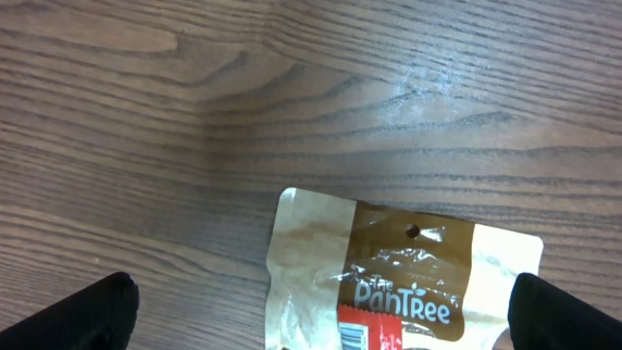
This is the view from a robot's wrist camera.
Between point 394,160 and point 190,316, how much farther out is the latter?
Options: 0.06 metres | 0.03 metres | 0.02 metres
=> 0.03 metres
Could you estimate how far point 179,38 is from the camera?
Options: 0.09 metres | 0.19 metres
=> 0.19 metres
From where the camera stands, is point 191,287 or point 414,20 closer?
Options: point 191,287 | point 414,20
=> point 414,20
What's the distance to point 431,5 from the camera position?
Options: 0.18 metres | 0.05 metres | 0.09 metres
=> 0.18 metres
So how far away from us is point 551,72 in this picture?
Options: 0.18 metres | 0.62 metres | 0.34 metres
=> 0.18 metres
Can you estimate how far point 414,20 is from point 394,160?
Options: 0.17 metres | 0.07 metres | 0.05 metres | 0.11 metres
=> 0.07 metres
